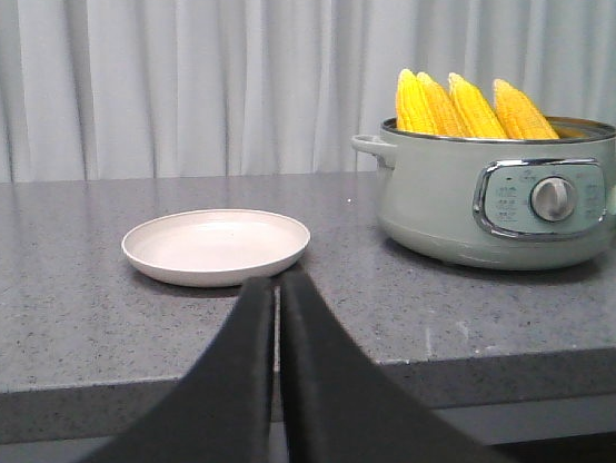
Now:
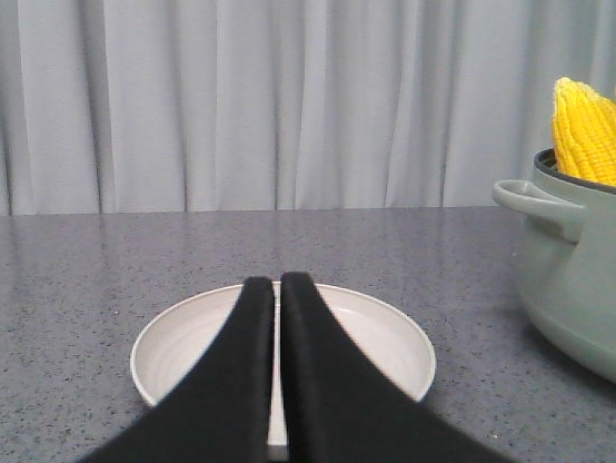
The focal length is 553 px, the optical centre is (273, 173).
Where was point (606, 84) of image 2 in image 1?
[476, 75]
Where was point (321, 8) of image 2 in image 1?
[257, 18]
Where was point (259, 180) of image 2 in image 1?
[213, 153]
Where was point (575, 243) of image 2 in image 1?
[393, 168]
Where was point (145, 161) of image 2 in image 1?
[121, 139]
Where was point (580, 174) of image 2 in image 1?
[405, 129]
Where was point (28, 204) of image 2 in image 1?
[27, 174]
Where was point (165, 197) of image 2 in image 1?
[138, 167]
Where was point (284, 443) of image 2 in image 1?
[212, 272]
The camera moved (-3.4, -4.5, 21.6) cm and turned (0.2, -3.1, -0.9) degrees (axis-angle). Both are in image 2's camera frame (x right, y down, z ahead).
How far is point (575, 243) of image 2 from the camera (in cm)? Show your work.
Same point in image 1: (393, 168)
Lens distortion: small
Corrected for the turn = (393, 168) rotated by (-0.2, 3.1, 0.9) degrees = (425, 172)
Disparity in x = 425 − 575 = -150 px
Pixels from centre = 425 − 273 = 152 px
Depth = (focal length × move right − pixels from centre × move ahead) / disparity = (553 × (-3.4) − 152 × 21.6) / (-150) = (-1880.2 − 3283.2) / (-150) = -5163.4 / (-150) = 34.4 cm
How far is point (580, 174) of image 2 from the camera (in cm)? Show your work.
Same point in image 1: (405, 129)
Lens distortion: small
Corrected for the turn = (405, 129) rotated by (-0.2, 3.1, 0.9) degrees = (438, 133)
Disparity in x = 438 − 580 = -142 px
Pixels from centre = 438 − 273 = 165 px
Depth = (focal length × move right − pixels from centre × move ahead) / disparity = (553 × (-3.4) − 165 × 21.6) / (-142) = (-1880.2 − 3564) / (-142) = -5444.2 / (-142) = 38.3 cm
